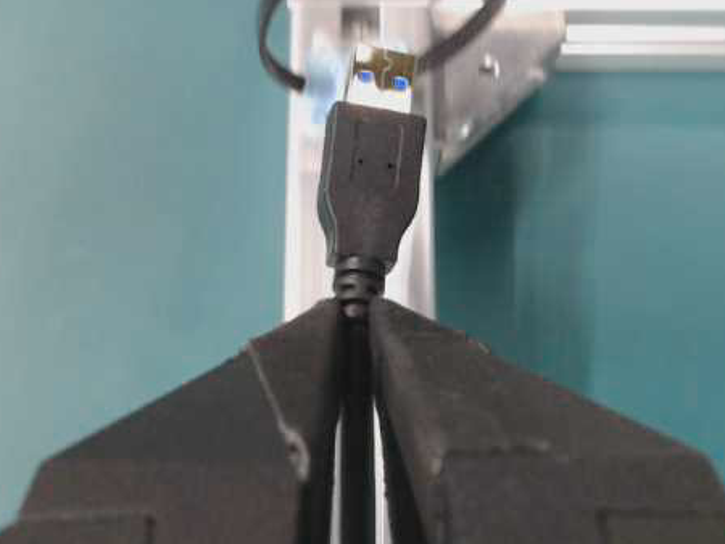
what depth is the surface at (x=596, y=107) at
244 mm

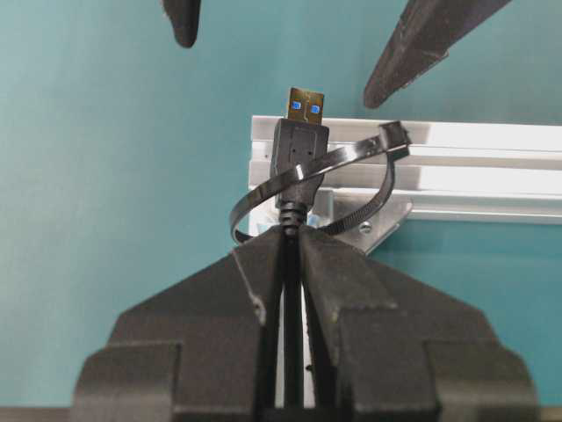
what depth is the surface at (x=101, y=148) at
237 mm

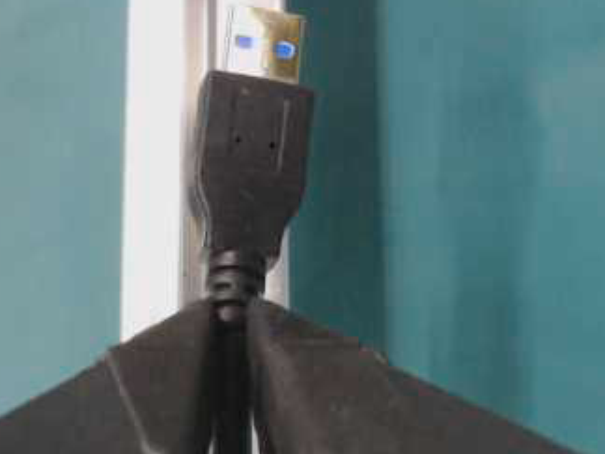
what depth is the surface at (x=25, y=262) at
241 mm

